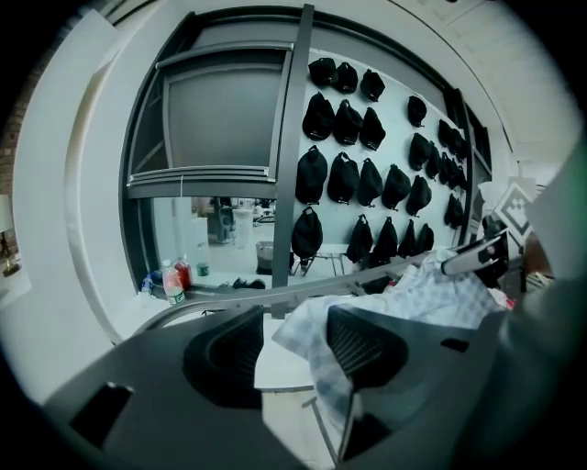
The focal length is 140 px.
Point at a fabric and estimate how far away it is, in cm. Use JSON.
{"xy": [313, 167], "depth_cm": 53.1}
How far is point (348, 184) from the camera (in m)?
0.573
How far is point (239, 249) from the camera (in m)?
0.835
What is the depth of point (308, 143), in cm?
59.7
